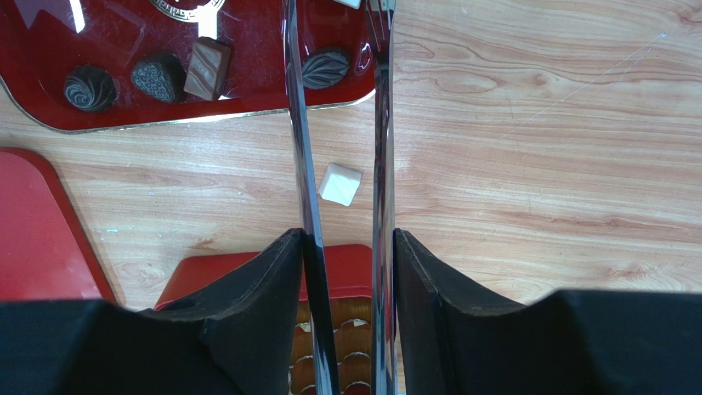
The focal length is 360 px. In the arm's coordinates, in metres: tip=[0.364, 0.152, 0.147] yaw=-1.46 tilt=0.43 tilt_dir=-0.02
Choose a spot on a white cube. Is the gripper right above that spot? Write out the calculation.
White cube: at (340, 183)
Spot straight below the gripper: (336, 142)
Offset right in the image: about 0.002 m
Offset up in the image: about -0.027 m
Image right, in the arm's axes = (cos(yaw), sin(yaw)) = (cos(-1.46), sin(-1.46)) = (0.111, -0.994)
Image up, in the arm's axes = (-sin(yaw), cos(yaw)) = (0.994, 0.111)
Move = offset right * image right + offset up * image up = 0.002 * (0.111, -0.994) + (-0.027) * (0.994, 0.111) = (-0.027, -0.005) m
Goal = tip + move = (0.364, 0.152) + (-0.027, -0.005) = (0.337, 0.147) m
Distance to move = sqrt((-0.027)^2 + (-0.005)^2) = 0.027 m
Lined up (within 0.02 m)? 0.027 >= 0.02, so no
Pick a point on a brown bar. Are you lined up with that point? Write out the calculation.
Brown bar: at (205, 68)
Spot straight below the gripper: (336, 142)
Offset right in the image: about -0.080 m
Offset up in the image: about 0.057 m
Image right, in the arm's axes = (cos(yaw), sin(yaw)) = (cos(-1.46), sin(-1.46)) = (0.111, -0.994)
Image up, in the arm's axes = (-sin(yaw), cos(yaw)) = (0.994, 0.111)
Move = offset right * image right + offset up * image up = -0.080 * (0.111, -0.994) + 0.057 * (0.994, 0.111) = (0.048, 0.086) m
Goal = tip + move = (0.364, 0.152) + (0.048, 0.086) = (0.412, 0.238) m
Distance to move = sqrt(0.048^2 + 0.086^2) = 0.098 m
Lined up (within 0.02 m)? 0.098 >= 0.02, so no
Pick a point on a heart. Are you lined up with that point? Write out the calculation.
Heart: at (158, 77)
Spot straight below the gripper: (336, 142)
Offset right in the image: about -0.111 m
Offset up in the image: about 0.053 m
Image right, in the arm's axes = (cos(yaw), sin(yaw)) = (cos(-1.46), sin(-1.46)) = (0.111, -0.994)
Image up, in the arm's axes = (-sin(yaw), cos(yaw)) = (0.994, 0.111)
Move = offset right * image right + offset up * image up = -0.111 * (0.111, -0.994) + 0.053 * (0.994, 0.111) = (0.040, 0.116) m
Goal = tip + move = (0.364, 0.152) + (0.040, 0.116) = (0.404, 0.268) m
Distance to move = sqrt(0.040^2 + 0.116^2) = 0.123 m
Lined up (within 0.02 m)? 0.123 >= 0.02, so no
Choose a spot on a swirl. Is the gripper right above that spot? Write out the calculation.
Swirl: at (91, 89)
Spot straight below the gripper: (336, 142)
Offset right in the image: about -0.155 m
Offset up in the image: about 0.046 m
Image right, in the arm's axes = (cos(yaw), sin(yaw)) = (cos(-1.46), sin(-1.46)) = (0.111, -0.994)
Image up, in the arm's axes = (-sin(yaw), cos(yaw)) = (0.994, 0.111)
Move = offset right * image right + offset up * image up = -0.155 * (0.111, -0.994) + 0.046 * (0.994, 0.111) = (0.029, 0.159) m
Goal = tip + move = (0.364, 0.152) + (0.029, 0.159) = (0.393, 0.311) m
Distance to move = sqrt(0.029^2 + 0.159^2) = 0.162 m
Lined up (within 0.02 m)? 0.162 >= 0.02, so no
